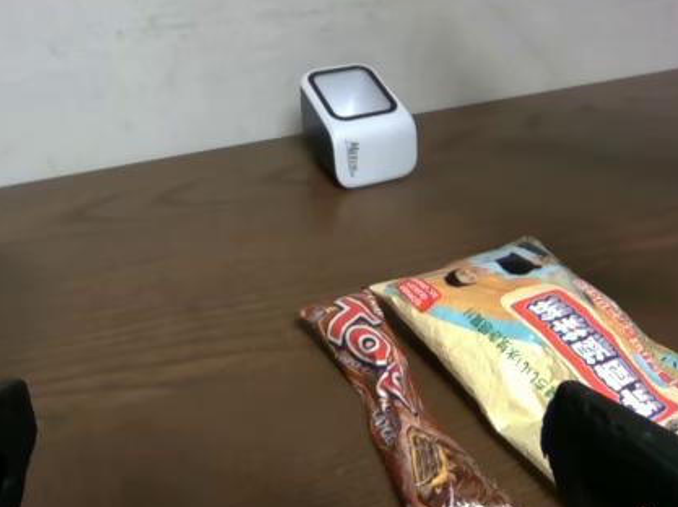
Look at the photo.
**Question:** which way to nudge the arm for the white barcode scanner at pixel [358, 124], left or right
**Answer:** right

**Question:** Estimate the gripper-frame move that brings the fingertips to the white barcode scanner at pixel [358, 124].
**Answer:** right 0.068 m; down 0.062 m; forward 0.416 m

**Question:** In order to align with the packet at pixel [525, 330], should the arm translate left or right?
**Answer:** right

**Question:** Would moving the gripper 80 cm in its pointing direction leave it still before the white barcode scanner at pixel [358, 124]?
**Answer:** no

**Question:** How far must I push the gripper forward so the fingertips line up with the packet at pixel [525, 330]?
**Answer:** 0.158 m

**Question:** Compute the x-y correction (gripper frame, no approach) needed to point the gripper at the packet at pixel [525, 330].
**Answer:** right 0.130 m; down 0.104 m

